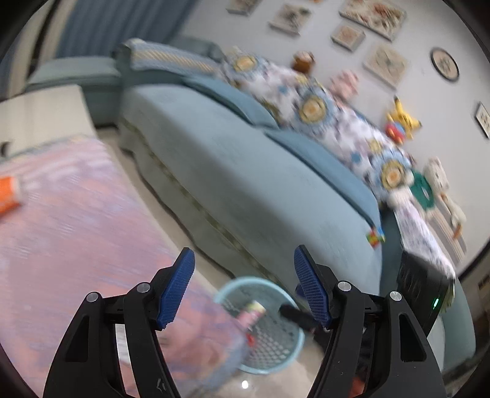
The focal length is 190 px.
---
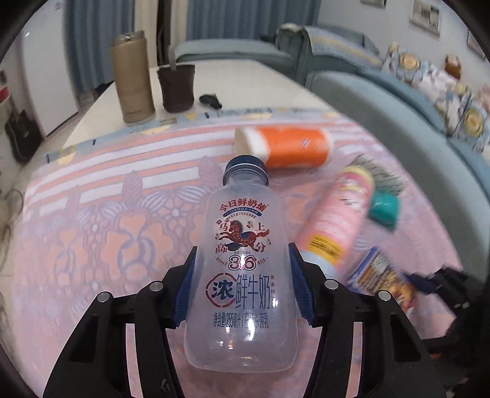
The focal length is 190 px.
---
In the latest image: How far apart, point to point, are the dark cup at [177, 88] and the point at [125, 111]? ~0.114 meters
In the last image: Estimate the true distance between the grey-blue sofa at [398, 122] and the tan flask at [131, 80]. Approximately 0.817 meters.
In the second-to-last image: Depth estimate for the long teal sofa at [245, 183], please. The depth is 0.543 meters.
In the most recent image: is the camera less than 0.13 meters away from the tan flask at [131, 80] No.
